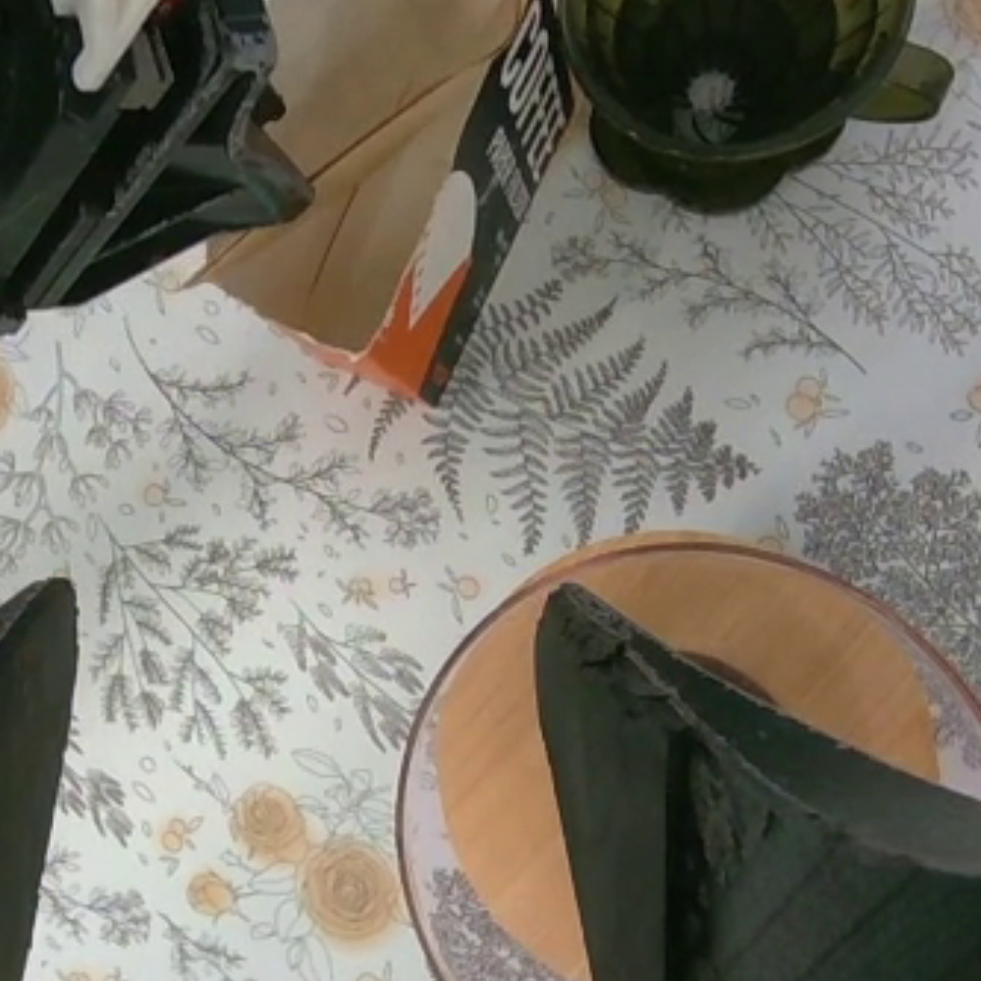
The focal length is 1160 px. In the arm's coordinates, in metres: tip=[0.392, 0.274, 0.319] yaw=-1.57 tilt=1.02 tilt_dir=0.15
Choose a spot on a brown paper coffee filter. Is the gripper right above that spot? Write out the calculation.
Brown paper coffee filter: at (790, 634)
Spot straight below the gripper: (496, 607)
Gap right in the image ≈ 0.083 m
Gap up in the image ≈ -0.007 m
Image right, in the arm's axes = (cos(yaw), sin(yaw)) = (cos(-1.57), sin(-1.57)) = (0.001, -1.000)
Image up, in the arm's axes = (-sin(yaw), cos(yaw)) = (1.000, 0.001)
Move = gap right * image right + gap up * image up = 0.083 * (0.001, -1.000) + (-0.007) * (1.000, 0.001) = (-0.007, -0.083) m
New position = tip + move = (0.392, 0.274) + (-0.007, -0.083) = (0.385, 0.191) m
Length of the move = sqrt((-0.007)^2 + (-0.083)^2) = 0.083 m
Lined up (within 0.02 m)? 0.083 >= 0.02, so no
